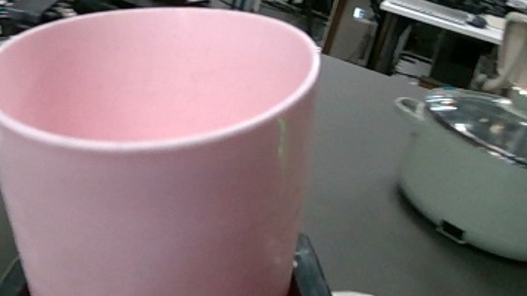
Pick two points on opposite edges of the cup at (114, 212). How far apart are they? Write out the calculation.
Real span ≈ 5.5 cm
Endpoints: (8, 212), (301, 212)
Span in pixels = 301 - 8 = 293 px
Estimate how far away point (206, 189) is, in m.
0.091
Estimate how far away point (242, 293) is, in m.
0.109
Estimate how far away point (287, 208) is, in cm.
10.8
